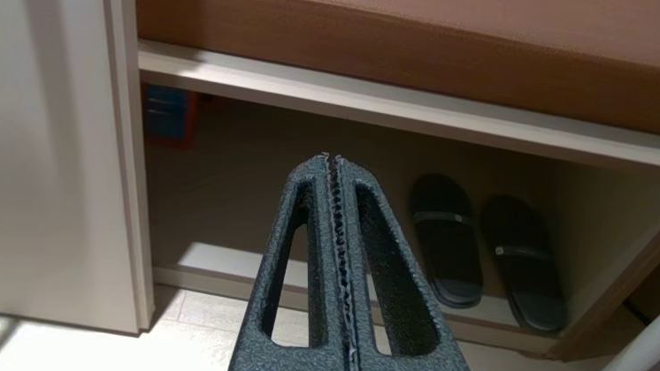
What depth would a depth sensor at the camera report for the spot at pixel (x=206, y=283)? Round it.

91 cm from the camera.

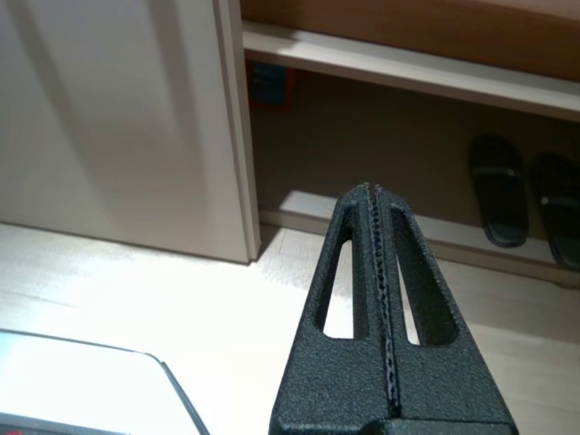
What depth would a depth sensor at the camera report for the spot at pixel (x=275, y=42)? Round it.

62 cm from the camera.

